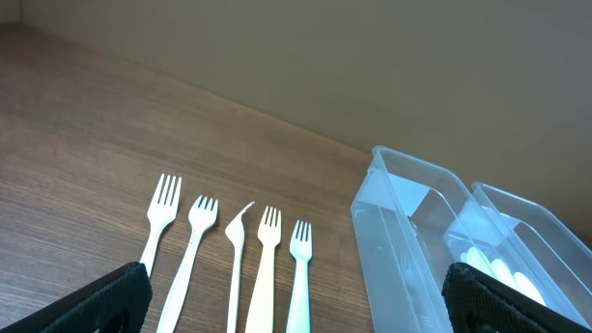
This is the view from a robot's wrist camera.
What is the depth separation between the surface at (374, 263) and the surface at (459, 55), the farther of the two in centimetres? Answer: About 19.6 cm further away.
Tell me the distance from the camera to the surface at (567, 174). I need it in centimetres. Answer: I'd estimate 62.6 cm.
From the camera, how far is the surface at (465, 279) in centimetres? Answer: Close to 8.4 cm.
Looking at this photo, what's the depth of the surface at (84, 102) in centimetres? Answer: Its depth is about 43.6 cm.
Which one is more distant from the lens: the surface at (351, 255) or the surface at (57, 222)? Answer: The more distant is the surface at (351, 255).
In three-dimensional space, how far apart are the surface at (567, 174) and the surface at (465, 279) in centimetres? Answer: My estimate is 74.3 cm.
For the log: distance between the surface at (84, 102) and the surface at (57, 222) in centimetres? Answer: About 23.0 cm, straight-line.
